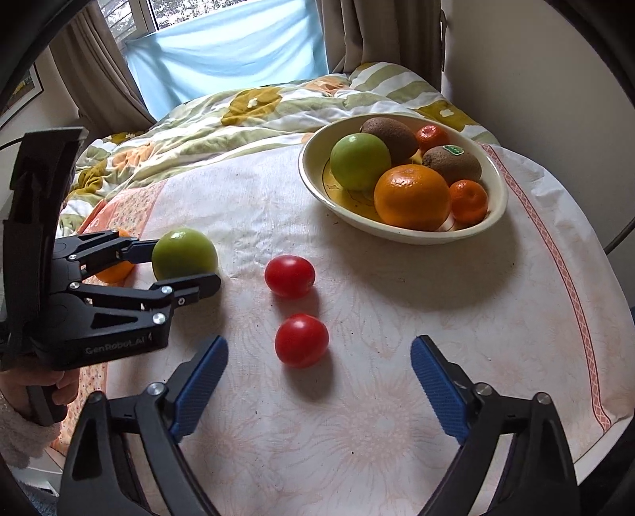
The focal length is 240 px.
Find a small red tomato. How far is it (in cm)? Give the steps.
Location: (303, 335)
Edge pixels: (278, 330), (324, 353)
Apparent size = sqrt((324 - 278)**2 + (353 - 330)**2) = 51 px
True size ~ 3.0 cm
Depth = focal length * true size / apparent size = 240 * 3.0 / 51 = 14.1 cm
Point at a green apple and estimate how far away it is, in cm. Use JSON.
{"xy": [360, 156], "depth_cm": 17.7}
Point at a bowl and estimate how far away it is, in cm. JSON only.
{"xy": [314, 167], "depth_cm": 21.6}
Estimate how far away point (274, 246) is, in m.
0.198
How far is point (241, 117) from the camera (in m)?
0.711
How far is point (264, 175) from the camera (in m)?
0.252
